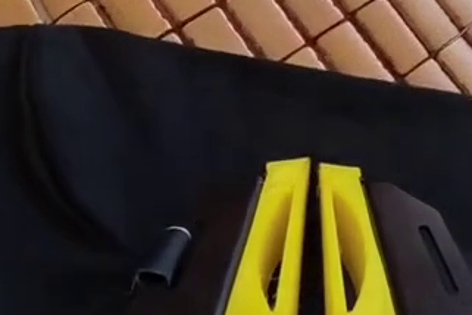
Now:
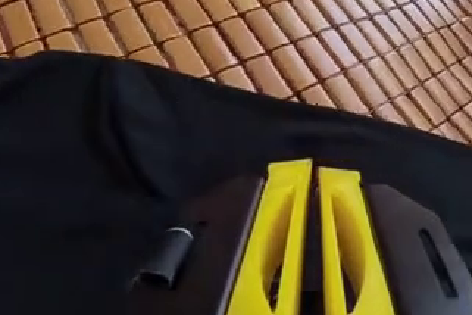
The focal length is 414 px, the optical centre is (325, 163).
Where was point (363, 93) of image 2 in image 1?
[449, 4]
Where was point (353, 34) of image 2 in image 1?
out of view
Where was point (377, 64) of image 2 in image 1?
out of view
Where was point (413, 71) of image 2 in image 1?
out of view
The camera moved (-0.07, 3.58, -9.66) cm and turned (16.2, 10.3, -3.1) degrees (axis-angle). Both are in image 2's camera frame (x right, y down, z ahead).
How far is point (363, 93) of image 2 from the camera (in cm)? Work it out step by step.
In image 1: (449, 4)
Lens distortion: too large to triangulate
Depth ≈ 32.7 cm
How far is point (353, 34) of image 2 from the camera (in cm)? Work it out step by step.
In image 1: out of view, so can't triangulate
Depth ≈ 35.0 cm
